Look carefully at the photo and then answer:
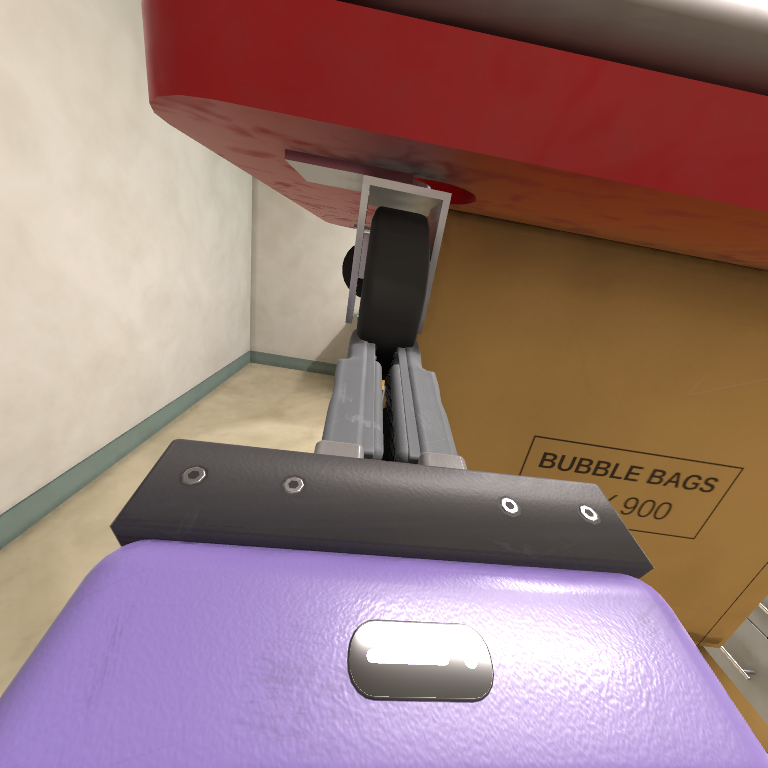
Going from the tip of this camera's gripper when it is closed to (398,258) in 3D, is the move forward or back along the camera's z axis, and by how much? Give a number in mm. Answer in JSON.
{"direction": "back", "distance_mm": 29}

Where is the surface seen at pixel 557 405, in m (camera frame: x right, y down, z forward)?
(0.145, 0.018, 0.264)

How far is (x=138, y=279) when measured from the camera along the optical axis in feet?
4.963

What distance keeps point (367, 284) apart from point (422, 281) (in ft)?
0.071

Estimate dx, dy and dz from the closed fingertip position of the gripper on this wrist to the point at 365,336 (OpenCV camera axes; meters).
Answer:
(-0.006, -0.007, -0.022)

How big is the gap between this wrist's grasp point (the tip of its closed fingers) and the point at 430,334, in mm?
100

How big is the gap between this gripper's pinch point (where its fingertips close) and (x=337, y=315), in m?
2.853

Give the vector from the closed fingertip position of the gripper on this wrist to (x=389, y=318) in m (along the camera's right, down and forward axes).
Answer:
(0.004, -0.014, -0.026)

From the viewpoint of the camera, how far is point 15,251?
99.5cm

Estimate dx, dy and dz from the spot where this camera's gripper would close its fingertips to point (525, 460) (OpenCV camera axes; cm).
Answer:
(12.8, 8.1, 13.0)

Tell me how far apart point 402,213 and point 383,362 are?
0.213 ft

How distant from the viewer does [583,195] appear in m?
0.133

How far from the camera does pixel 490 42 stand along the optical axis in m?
0.098

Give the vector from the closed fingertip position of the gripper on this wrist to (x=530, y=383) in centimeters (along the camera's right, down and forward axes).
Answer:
(12.0, 1.2, 10.4)

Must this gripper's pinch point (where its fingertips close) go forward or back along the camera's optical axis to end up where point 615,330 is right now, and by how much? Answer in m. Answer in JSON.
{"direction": "forward", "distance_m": 0.088}

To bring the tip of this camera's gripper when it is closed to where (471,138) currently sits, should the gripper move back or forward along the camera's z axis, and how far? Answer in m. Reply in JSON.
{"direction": "back", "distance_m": 0.046}

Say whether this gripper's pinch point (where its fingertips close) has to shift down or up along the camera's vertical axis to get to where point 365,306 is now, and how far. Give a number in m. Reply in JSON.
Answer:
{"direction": "up", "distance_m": 0.018}

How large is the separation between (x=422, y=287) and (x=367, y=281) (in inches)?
0.86

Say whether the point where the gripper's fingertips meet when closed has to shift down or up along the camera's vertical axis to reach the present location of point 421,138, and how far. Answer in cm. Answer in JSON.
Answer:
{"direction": "up", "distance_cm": 7.0}

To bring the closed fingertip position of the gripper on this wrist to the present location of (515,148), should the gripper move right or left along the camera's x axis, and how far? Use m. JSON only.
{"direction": "right", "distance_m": 0.046}
